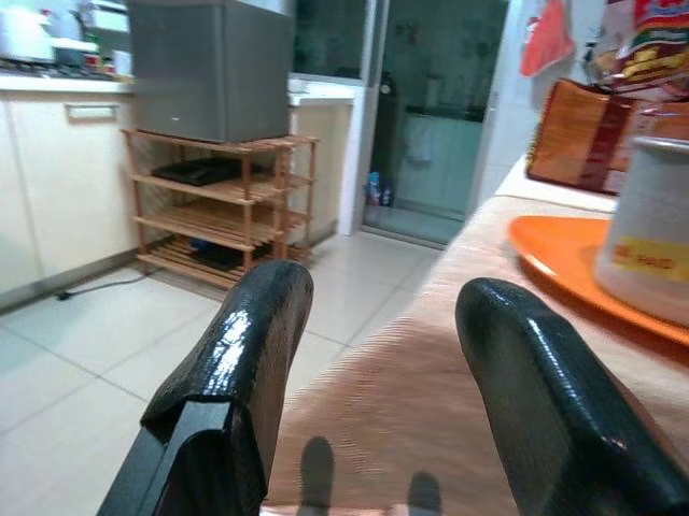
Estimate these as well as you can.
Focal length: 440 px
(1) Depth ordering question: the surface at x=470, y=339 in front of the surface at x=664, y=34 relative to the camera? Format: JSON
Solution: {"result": true}
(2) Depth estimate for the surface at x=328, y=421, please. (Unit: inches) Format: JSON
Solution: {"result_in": 8.1}
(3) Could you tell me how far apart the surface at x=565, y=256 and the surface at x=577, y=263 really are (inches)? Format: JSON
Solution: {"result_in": 0.4}
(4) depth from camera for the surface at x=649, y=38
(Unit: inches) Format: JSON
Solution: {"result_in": 19.0}
